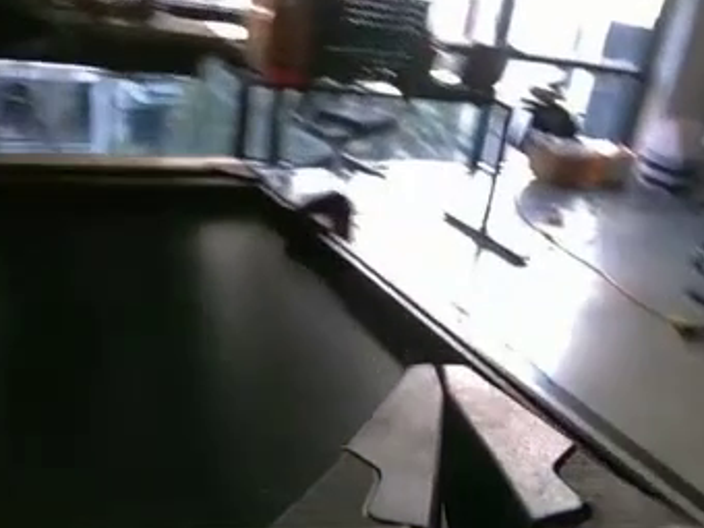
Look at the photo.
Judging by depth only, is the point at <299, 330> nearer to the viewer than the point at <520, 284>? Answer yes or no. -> Yes.
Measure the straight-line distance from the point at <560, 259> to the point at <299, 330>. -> 3.27 m.
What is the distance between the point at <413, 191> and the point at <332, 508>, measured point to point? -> 3.99 m.
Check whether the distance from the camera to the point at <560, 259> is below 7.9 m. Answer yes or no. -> Yes.
